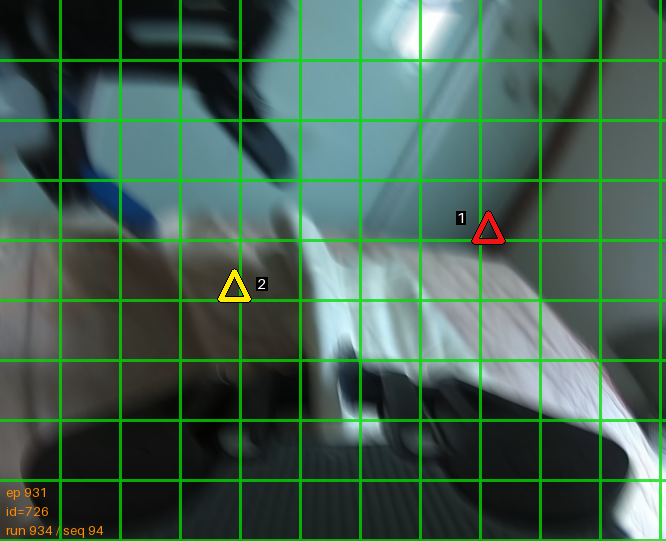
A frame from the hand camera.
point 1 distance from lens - 1251 mm.
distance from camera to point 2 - 175 mm.
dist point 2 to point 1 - 1333 mm.
